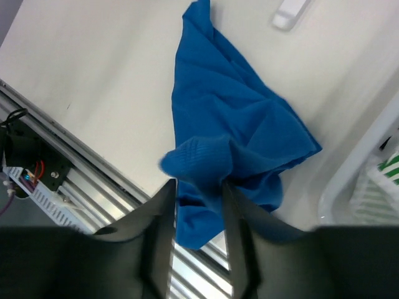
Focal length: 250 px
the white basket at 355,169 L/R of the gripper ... right
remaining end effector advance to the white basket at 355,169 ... 5.6 centimetres
